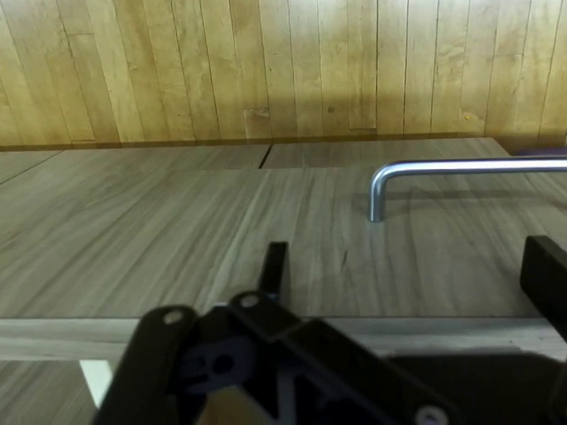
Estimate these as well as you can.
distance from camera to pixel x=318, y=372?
0.083 metres
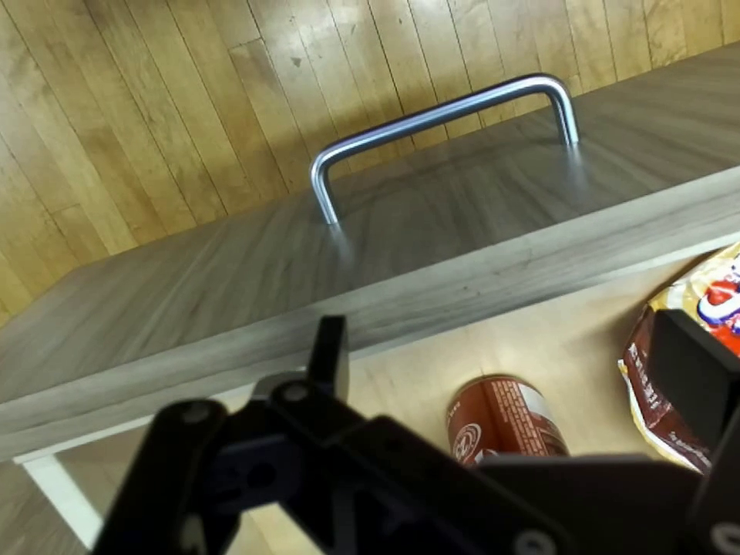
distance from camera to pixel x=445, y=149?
0.281 metres
